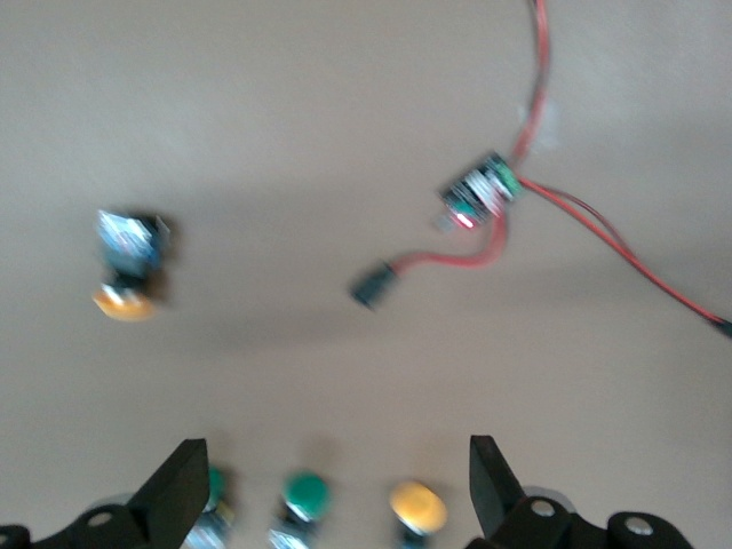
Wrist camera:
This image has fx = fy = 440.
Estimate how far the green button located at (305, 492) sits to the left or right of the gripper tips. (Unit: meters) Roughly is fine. 0.05m to the left
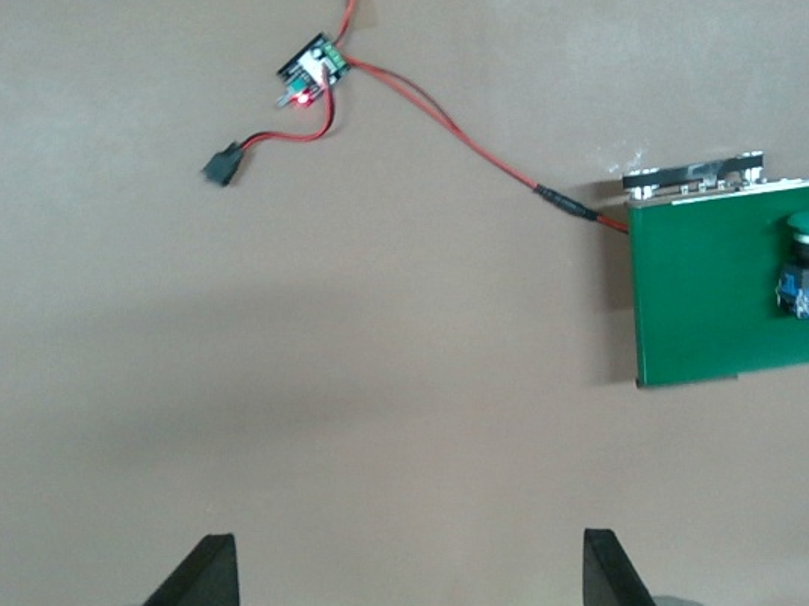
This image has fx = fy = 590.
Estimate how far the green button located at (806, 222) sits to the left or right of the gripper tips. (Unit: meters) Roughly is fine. 0.28m to the right
